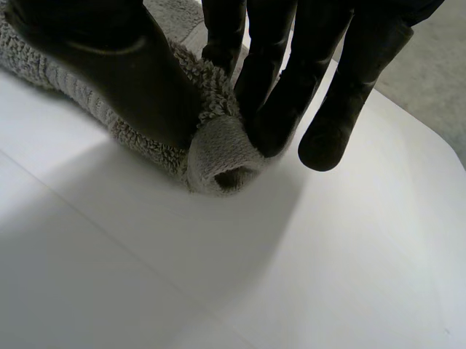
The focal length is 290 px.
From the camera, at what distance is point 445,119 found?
49.8 centimetres

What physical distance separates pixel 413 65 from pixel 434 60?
0.028 meters

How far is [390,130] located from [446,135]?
0.186m

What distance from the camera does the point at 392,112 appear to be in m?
0.450

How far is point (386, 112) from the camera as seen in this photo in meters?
0.443

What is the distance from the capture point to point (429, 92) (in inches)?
19.26

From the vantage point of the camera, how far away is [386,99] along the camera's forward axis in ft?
1.558

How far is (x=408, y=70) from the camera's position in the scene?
0.488m

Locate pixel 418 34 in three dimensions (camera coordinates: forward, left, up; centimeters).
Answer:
(46.0, -30.4, 22.5)

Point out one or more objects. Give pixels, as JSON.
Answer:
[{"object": "towel", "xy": [219, 155]}]

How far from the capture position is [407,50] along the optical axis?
476 mm

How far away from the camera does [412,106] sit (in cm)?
51.0

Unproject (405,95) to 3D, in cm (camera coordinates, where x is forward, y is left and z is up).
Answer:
(50.7, -31.1, 13.7)

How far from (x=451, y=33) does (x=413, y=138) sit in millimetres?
182

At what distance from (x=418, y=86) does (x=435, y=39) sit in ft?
0.245
